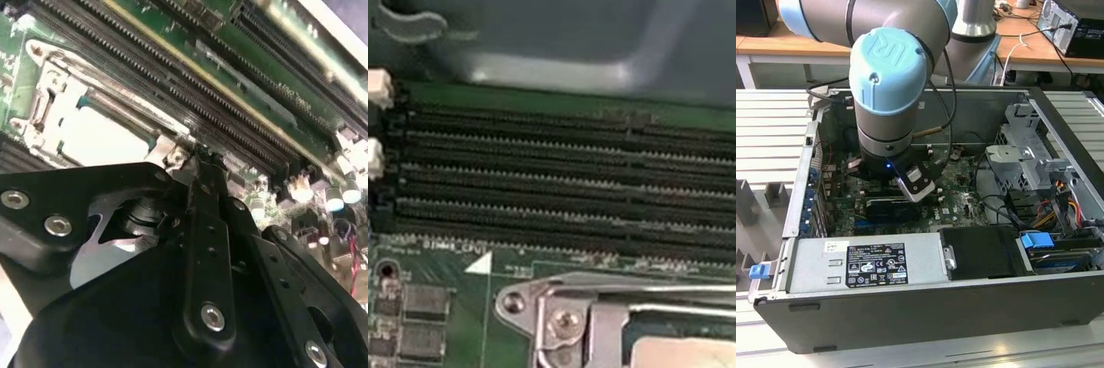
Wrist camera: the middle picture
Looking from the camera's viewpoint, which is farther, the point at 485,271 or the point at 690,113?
the point at 690,113

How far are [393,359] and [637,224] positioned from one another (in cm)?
7.1

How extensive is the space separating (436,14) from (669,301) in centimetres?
9.2

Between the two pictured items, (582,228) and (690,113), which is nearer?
(582,228)

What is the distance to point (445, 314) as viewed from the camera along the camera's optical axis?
0.177 metres

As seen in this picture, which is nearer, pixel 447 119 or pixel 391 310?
pixel 391 310

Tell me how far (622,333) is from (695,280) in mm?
25

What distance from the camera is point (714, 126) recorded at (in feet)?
0.697

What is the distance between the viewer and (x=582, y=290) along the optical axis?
0.185 metres

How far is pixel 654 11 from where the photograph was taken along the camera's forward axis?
0.618 ft

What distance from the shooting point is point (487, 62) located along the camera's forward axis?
21.0 centimetres

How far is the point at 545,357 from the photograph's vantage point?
17.4 centimetres

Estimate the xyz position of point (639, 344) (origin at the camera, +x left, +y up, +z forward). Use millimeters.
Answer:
(-20, -38, 176)

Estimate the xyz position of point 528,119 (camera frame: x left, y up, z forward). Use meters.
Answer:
(0.007, 0.017, 0.204)

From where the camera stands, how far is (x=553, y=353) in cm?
17.7

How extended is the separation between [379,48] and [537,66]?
1.72 inches

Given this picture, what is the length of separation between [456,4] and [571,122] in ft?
0.144

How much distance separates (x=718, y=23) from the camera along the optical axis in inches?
7.42

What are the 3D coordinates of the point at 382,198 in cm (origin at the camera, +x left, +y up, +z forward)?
(4.1, -0.3, 17.7)

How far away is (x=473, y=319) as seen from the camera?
180mm
